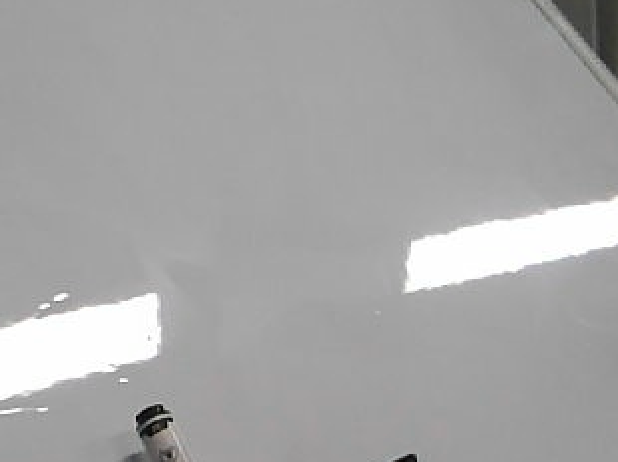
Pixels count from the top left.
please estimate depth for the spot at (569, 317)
about 56.2 cm

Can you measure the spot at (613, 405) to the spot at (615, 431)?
about 1.6 cm

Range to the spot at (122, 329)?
about 42.3 cm

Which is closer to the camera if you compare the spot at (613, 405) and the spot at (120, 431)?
the spot at (120, 431)

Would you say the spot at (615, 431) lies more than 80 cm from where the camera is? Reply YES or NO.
NO

